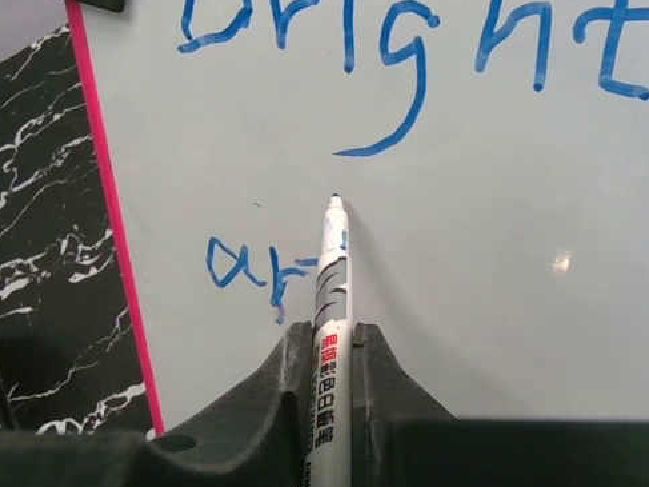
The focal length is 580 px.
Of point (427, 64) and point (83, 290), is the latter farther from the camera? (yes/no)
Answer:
Yes.
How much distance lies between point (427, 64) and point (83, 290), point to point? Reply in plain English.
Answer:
Looks like 0.340 m.
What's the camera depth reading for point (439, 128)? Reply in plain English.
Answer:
I'd estimate 0.177 m.
